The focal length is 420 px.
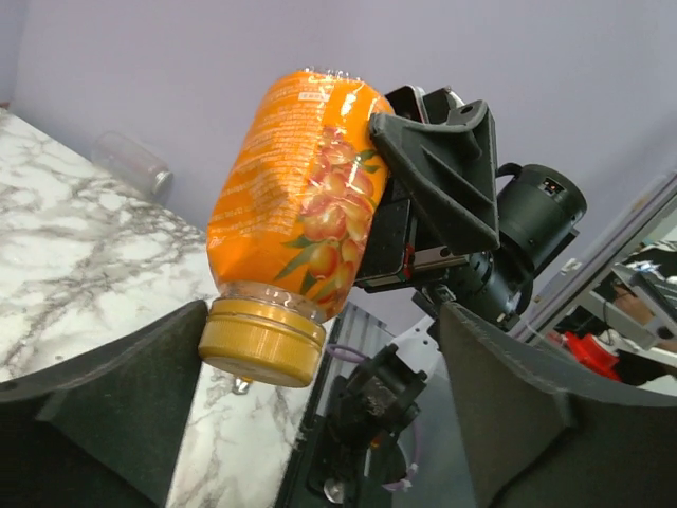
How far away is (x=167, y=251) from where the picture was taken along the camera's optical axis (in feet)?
2.187

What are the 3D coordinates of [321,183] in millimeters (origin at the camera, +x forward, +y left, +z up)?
(134, 7, 24)

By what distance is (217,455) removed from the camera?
0.442m

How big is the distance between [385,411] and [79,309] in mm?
380

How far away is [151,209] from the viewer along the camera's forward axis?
2.406 ft

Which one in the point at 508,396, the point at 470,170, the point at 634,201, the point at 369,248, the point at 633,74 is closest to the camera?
the point at 508,396

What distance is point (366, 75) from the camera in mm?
654

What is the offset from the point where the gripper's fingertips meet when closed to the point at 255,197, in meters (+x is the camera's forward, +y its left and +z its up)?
(-0.013, 0.022, 0.039)

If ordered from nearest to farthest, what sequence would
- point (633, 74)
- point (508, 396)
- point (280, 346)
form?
point (508, 396)
point (280, 346)
point (633, 74)

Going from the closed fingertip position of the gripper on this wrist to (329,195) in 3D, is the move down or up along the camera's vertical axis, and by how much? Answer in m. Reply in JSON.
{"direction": "up", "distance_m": 0.039}

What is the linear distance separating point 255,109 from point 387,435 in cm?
56.3

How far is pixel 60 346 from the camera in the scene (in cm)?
44.2

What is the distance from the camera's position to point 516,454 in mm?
85

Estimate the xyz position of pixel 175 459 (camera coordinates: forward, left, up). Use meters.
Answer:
(0.121, 0.049, -0.059)

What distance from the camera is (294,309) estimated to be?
12.4 cm

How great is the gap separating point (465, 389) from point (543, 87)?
63.9cm

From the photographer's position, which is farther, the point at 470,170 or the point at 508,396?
the point at 470,170

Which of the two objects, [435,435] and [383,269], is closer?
[383,269]

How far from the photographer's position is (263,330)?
11.7cm

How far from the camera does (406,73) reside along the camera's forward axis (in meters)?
0.643

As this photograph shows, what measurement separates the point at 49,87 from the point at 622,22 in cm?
94.3

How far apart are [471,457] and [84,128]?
0.890 meters

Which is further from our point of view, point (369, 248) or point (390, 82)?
point (390, 82)

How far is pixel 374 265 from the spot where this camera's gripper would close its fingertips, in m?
0.080

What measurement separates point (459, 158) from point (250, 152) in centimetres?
10.8

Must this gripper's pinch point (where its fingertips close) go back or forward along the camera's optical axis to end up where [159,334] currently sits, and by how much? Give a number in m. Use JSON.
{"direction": "back", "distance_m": 0.039}

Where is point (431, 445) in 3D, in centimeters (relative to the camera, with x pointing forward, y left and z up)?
(63.5, -13.7, -28.6)
